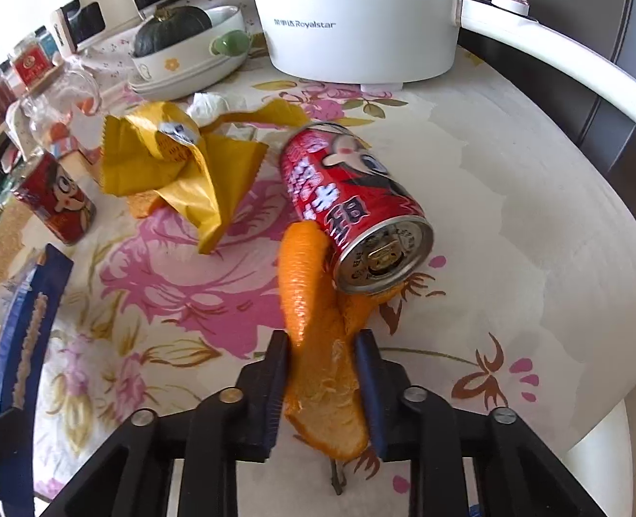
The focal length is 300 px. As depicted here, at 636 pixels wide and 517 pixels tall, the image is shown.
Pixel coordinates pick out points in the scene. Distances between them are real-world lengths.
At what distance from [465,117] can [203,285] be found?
0.820ft

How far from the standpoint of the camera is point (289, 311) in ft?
0.365

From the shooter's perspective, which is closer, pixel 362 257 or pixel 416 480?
pixel 416 480

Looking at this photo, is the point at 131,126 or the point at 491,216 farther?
the point at 491,216

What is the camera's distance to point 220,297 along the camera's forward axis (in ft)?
0.533

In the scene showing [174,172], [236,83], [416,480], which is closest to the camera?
[416,480]

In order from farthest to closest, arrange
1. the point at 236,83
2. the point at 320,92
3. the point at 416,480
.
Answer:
the point at 236,83
the point at 320,92
the point at 416,480

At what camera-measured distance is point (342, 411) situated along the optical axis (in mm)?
98

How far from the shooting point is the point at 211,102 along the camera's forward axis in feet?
0.505

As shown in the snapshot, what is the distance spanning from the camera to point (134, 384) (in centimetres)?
14.2

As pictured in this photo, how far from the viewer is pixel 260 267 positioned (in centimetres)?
16.9

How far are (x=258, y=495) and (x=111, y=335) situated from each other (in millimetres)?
136

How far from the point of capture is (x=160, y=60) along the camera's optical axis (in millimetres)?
245

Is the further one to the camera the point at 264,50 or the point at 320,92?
the point at 264,50

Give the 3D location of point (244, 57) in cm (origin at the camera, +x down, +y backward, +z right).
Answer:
(-24.5, -29.8, -9.1)

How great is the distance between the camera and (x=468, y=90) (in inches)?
9.69

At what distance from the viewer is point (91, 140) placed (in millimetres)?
221

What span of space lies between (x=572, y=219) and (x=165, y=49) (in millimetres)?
410

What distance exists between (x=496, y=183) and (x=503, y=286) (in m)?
0.082

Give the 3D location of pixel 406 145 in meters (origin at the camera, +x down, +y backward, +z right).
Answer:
(-0.086, -0.208, 0.067)

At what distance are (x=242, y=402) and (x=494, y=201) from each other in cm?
18.7

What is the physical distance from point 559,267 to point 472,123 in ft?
0.477

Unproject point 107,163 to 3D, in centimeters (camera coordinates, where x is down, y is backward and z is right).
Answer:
(-5.5, -13.7, -12.2)
